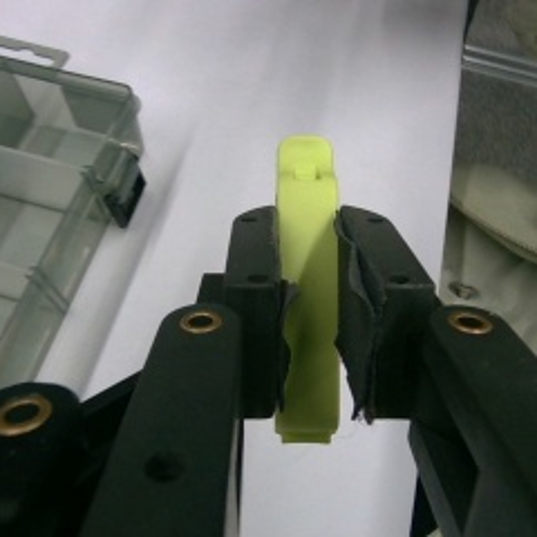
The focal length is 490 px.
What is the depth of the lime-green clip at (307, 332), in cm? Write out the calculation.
Actual span: about 6.2 cm
Edges: (307, 137), (307, 441)
Span in pixels = 441 - 137 = 304 px
Depth = focal length * actual span / span in pixels = 490 * 6.2 / 304 = 10.0 cm
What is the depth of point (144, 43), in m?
0.294
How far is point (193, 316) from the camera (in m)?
0.075
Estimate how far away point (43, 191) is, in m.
0.224
